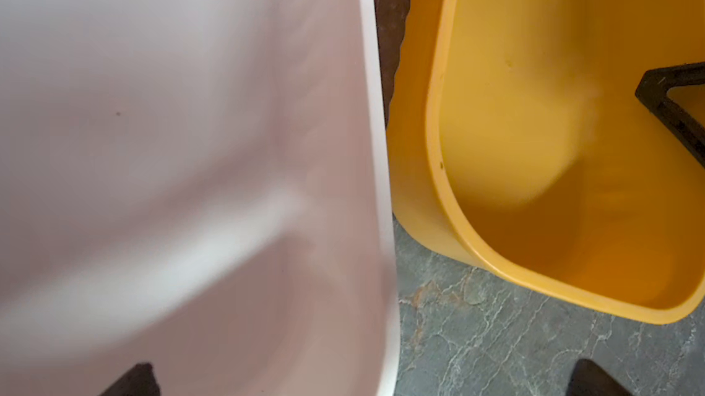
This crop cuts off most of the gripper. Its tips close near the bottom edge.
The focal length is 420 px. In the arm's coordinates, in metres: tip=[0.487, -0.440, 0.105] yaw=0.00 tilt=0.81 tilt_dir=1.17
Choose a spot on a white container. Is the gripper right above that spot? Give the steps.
White container: pixel (371, 104)
Spot straight below the gripper: (281, 339)
Error right in the picture ≈ 0.012 m
Error up in the picture ≈ 0.072 m
Picture right, in the arm's axes = (cos(yaw), sin(yaw)) = (cos(0.00), sin(0.00)) = (1.000, 0.000)
Picture up, in the arm's axes = (-sin(yaw), cos(yaw)) = (0.000, 1.000)
Move = error right · picture right + error up · picture up = 0.012 · (1.000, 0.000) + 0.072 · (0.000, 1.000) = (0.012, 0.072) m
Target = tip + move = (0.487, -0.440) + (0.012, 0.072) = (0.499, -0.368) m
Distance to move = √(0.012² + 0.072²) = 0.073 m
Lined up (within 0.02 m)? 0.073 ≥ 0.02, so no
